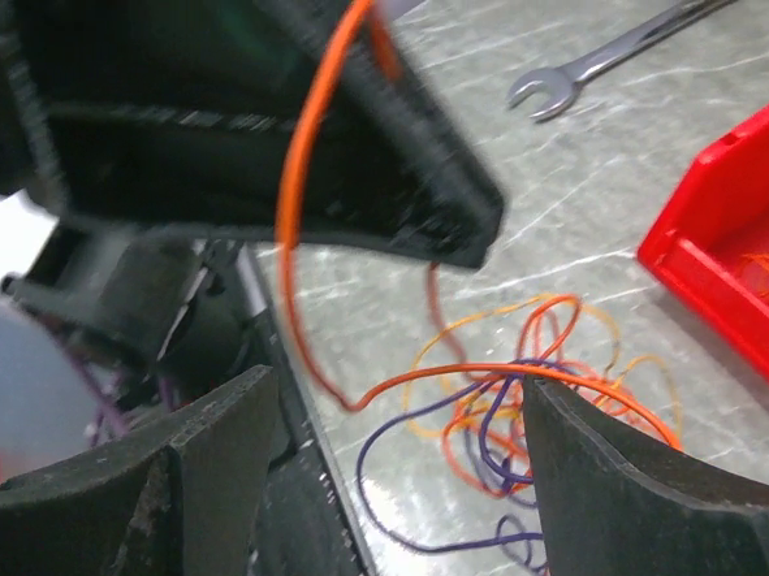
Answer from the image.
Straight-line range from the fingertips to the wrench: 35.2cm.
